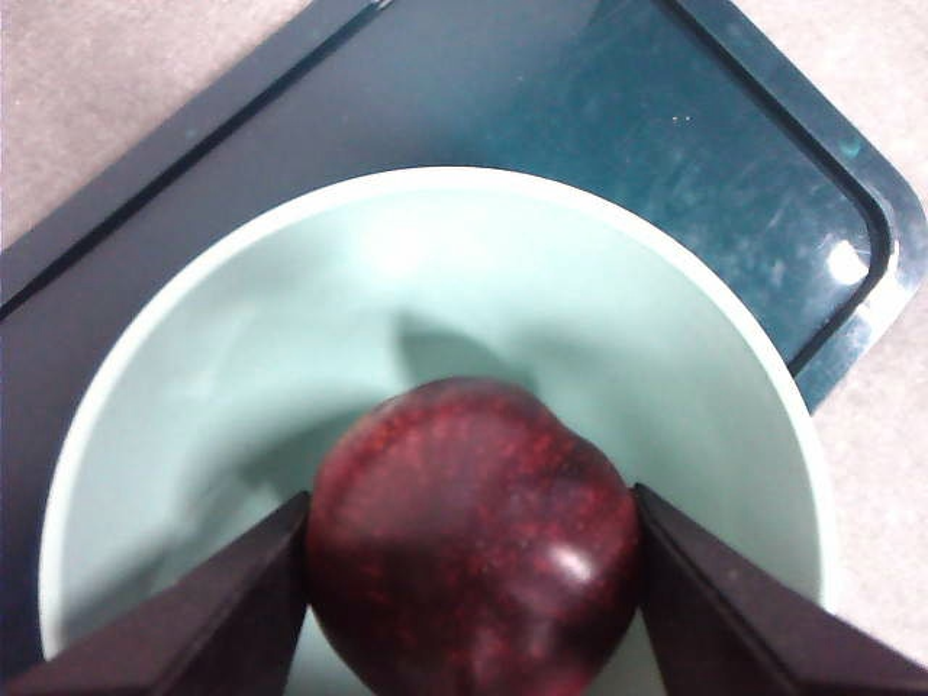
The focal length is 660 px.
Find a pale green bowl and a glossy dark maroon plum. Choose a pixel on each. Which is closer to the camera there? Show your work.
Pale green bowl: pixel (384, 283), depth: about 14.2 cm
Glossy dark maroon plum: pixel (471, 532), depth: about 9.1 cm
Depths: 9.1 < 14.2
Closer to the camera: glossy dark maroon plum
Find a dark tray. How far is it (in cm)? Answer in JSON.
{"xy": [661, 108], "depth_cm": 18.1}
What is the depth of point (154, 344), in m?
0.114
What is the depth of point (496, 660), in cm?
8.7
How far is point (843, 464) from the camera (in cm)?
17.5
